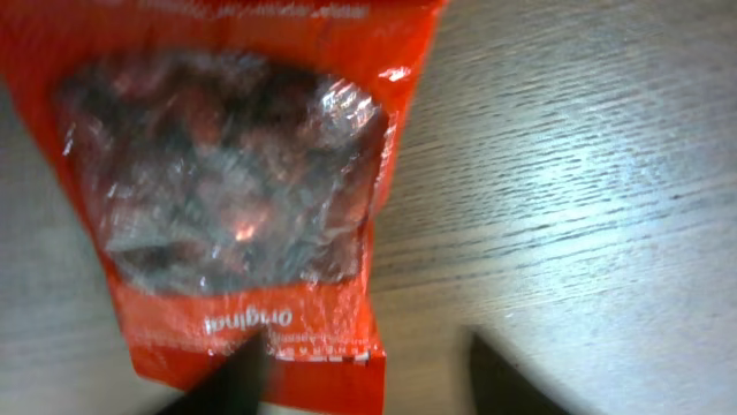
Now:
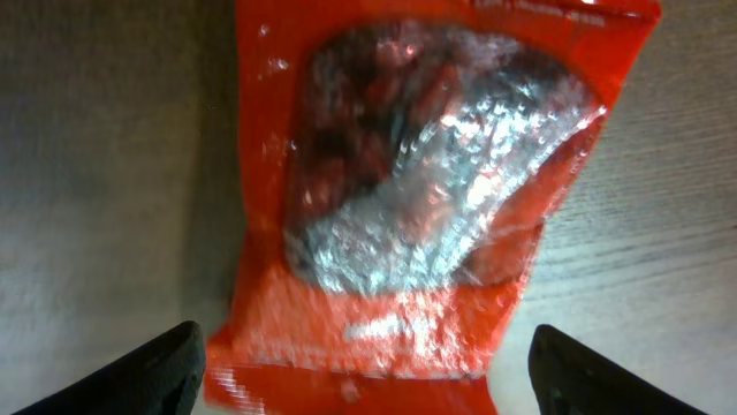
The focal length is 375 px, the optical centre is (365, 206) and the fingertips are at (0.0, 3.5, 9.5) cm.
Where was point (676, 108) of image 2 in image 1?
[556, 75]
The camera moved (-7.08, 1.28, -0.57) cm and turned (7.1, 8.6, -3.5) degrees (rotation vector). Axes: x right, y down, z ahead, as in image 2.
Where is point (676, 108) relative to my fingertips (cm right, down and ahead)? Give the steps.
Match in image 1: (556, 75)
Lens distortion: small
Without the rotation = (556, 75) rotated by (-7.1, -8.6, 3.5) degrees = (490, 141)
Parallax in x = 490 - 676 = -186 px
Pixels from centre = 490 - 365 = 125 px
Depth = (focal length * move right - pixels from centre * move ahead) / parallax = (375 * (-7.08) - 125 * (-0.57)) / (-186) = (-2655 - (-71.25)) / (-186) = -2583.75 / (-186) = 13.9 cm
Right of the camera: about 11.7 cm
Down from the camera: about -3.6 cm
From the fingertips = (right, down, depth) - fingertips = (11.7, -3.6, 13.9) - (0.0, 3.5, 9.5) = (11.7, -7.1, 4.4) cm
Between the fingers? no
